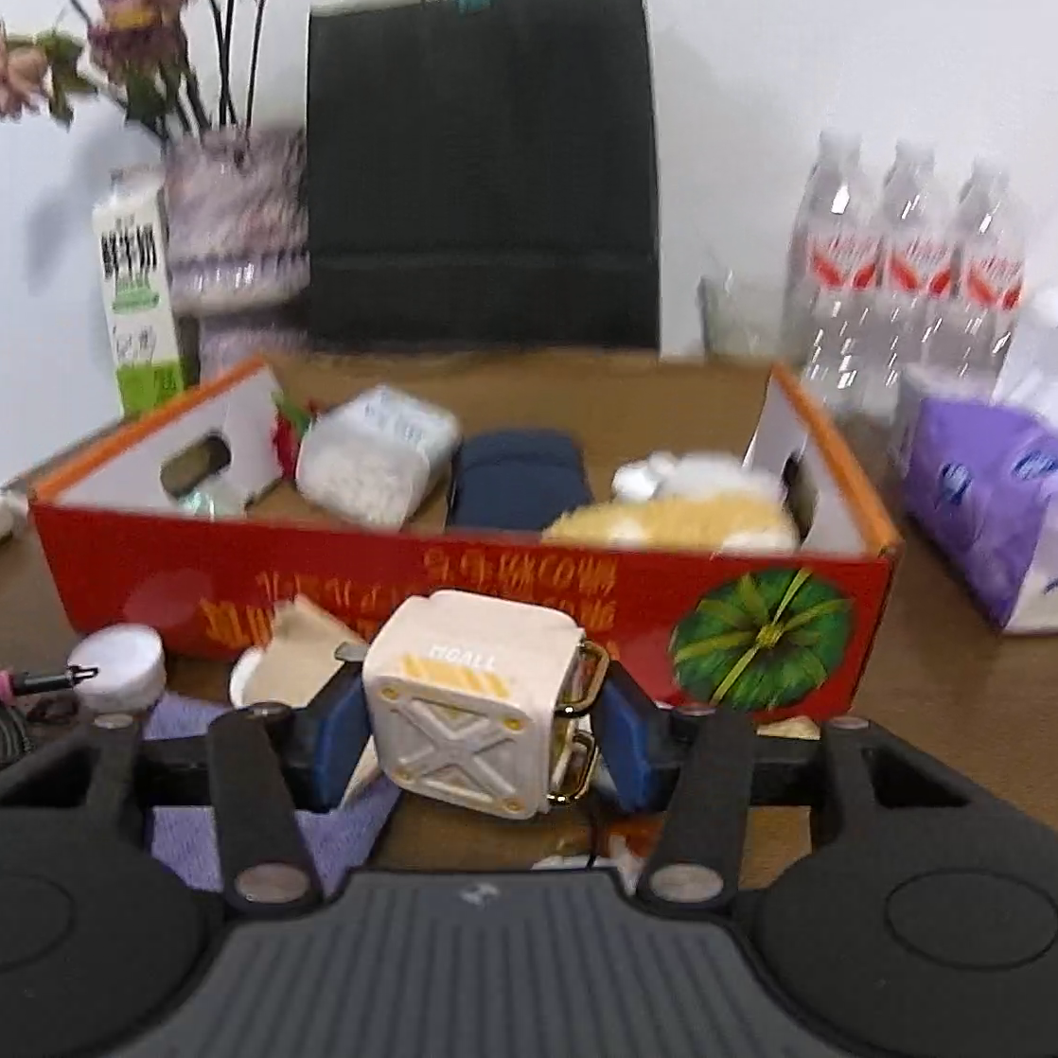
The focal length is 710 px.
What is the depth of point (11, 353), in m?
0.734
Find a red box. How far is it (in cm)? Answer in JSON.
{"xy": [385, 574], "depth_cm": 21.7}
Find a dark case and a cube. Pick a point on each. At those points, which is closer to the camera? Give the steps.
Dark case: at (514, 480), depth ~ 32.8 cm
Cube: at (470, 702), depth ~ 11.3 cm
Comparison: 11.3 < 32.8
Closer to the camera: cube
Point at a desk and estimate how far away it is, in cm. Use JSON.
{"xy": [1000, 726], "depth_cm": 19.7}
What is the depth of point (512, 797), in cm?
12.2
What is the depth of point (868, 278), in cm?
43.3
